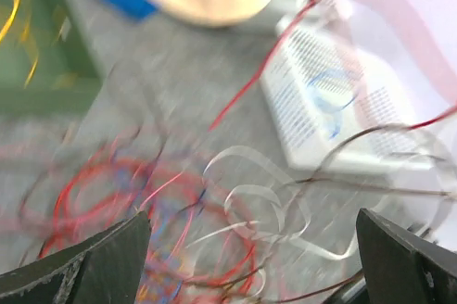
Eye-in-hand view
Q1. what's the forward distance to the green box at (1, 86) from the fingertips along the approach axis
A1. 0.171 m

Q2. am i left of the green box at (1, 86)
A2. nope

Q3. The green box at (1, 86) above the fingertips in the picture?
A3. yep

